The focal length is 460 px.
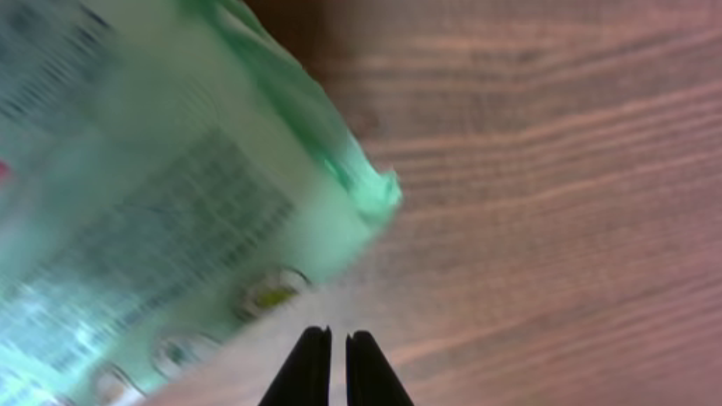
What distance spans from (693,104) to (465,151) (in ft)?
0.209

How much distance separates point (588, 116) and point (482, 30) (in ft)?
0.129

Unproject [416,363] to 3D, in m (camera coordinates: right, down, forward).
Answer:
(0.018, 0.052, 0.151)

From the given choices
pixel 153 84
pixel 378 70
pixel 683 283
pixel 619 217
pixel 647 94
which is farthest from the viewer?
pixel 683 283

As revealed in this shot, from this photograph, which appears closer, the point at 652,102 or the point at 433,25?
the point at 433,25

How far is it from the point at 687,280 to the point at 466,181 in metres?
0.110

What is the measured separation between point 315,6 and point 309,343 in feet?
0.202

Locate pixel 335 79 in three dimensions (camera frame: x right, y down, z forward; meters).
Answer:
(-0.005, -0.025, 0.089)

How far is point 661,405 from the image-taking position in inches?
8.68

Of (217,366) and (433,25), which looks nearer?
(433,25)

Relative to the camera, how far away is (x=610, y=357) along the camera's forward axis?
0.183 m

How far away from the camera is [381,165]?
0.104m

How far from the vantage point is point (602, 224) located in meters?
0.136

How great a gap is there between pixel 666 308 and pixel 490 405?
75 millimetres

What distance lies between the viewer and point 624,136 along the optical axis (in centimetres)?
11.9

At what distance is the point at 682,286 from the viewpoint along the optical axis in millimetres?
167

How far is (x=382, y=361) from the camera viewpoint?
7.7 centimetres

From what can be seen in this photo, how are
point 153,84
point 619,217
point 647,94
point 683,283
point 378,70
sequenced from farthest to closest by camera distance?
point 683,283, point 619,217, point 647,94, point 378,70, point 153,84

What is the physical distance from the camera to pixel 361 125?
0.318 ft

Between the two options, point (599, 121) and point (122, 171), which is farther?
point (599, 121)

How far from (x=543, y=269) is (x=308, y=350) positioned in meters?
0.088

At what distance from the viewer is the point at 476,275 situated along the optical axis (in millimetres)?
134

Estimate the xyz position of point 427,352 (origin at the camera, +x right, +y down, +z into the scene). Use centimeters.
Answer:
(2.1, 4.8, 14.9)
